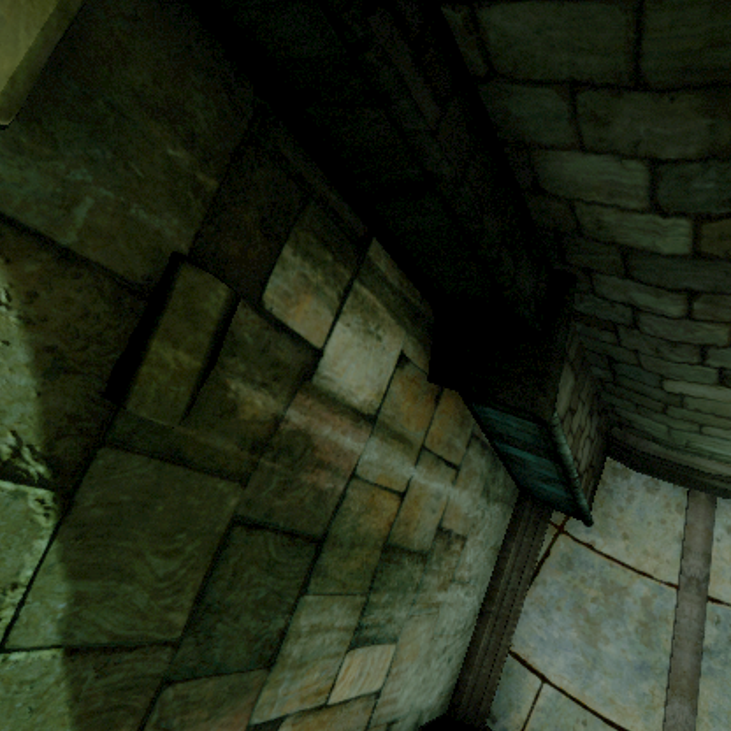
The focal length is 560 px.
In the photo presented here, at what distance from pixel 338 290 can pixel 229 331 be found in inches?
30.7

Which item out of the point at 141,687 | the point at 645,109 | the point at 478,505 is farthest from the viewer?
the point at 478,505

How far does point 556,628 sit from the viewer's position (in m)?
6.88

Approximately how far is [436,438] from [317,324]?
2.06 meters

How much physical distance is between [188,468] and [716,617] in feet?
19.9

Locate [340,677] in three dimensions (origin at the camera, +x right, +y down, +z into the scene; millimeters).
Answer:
(-218, 2129, 4251)

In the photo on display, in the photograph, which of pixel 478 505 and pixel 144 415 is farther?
pixel 478 505

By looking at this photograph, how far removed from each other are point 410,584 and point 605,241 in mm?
3226

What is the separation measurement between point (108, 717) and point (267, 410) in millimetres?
1399

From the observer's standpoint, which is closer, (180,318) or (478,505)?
(180,318)

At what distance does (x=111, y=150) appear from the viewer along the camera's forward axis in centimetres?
166

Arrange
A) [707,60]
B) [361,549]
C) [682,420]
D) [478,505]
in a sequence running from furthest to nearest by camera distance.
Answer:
[478,505], [682,420], [361,549], [707,60]

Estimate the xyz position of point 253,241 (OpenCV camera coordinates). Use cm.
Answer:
(-48, -54, 232)

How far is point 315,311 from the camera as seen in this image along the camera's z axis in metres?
2.83

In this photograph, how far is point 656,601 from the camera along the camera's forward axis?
6.60m

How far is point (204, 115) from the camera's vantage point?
192 centimetres

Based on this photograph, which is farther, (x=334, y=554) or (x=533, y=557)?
(x=533, y=557)

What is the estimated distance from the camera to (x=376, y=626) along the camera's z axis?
4.58 metres

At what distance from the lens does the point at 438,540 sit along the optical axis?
17.2 ft

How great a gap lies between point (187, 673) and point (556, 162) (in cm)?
287

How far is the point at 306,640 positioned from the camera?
3.69 m

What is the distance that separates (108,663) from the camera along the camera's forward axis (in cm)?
232

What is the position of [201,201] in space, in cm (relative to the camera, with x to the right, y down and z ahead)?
(-63, -63, 202)
